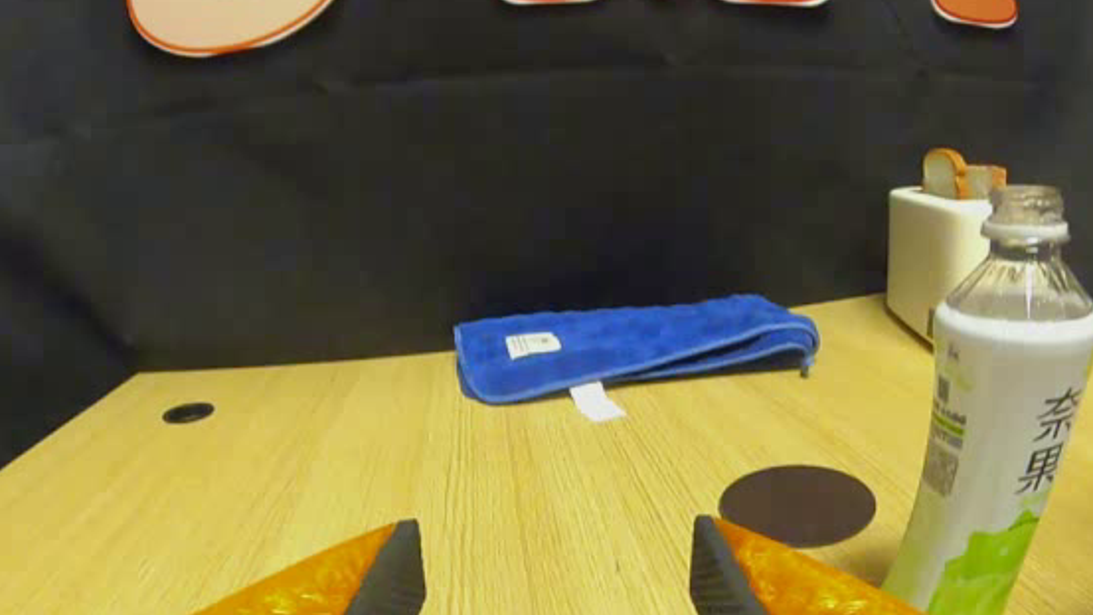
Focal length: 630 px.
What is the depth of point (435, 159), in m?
0.60
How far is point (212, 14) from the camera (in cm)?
51.6
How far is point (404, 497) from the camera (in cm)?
39.8
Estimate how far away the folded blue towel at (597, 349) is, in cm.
60.7
